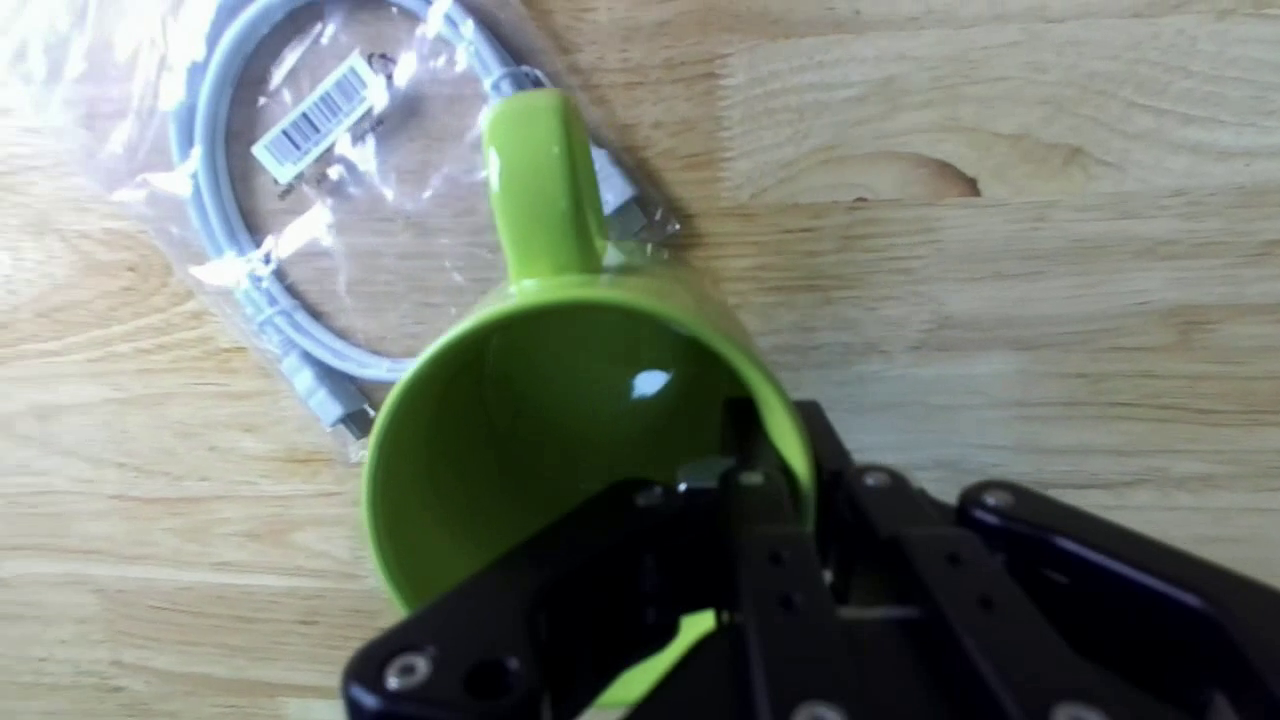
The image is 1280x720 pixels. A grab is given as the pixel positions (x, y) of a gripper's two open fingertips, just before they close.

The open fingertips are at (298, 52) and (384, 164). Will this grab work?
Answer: Yes

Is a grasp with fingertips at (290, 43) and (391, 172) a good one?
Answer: Yes

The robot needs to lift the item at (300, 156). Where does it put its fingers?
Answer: [[288, 50], [385, 174]]

